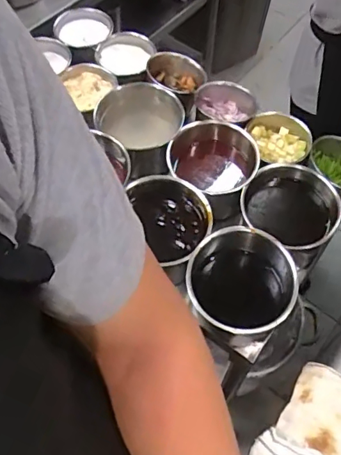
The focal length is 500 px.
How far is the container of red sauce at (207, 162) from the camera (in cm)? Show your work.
Edge pixels: (166, 158), (259, 158)
Real size: about 16.6 cm
Size in pixels = 259 - 166 = 93 px
Depth = focal length * real size / size in pixels = 500 * 16.6 / 93 = 89.2 cm
